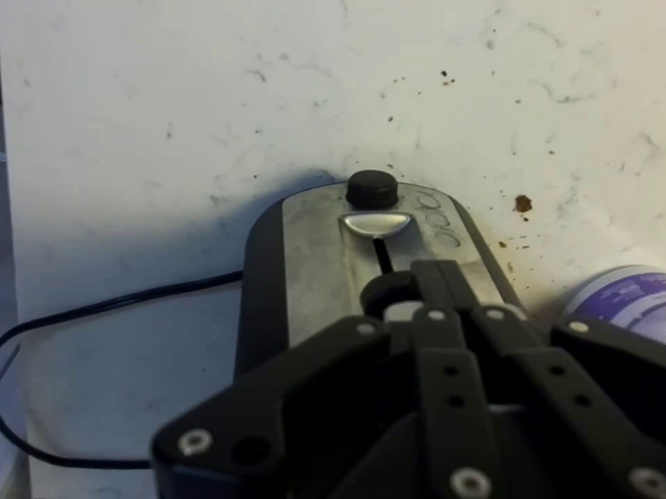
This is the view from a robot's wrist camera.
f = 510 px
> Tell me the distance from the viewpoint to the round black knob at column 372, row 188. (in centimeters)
About 28.6 cm
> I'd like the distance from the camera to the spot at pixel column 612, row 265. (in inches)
About 14.7 in
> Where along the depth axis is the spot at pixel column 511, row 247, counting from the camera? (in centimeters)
About 36.1 cm
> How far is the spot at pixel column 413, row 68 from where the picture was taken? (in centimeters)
About 29.5 cm
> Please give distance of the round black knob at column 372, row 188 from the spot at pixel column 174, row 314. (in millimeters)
About 180 mm
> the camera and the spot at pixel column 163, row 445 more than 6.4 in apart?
No
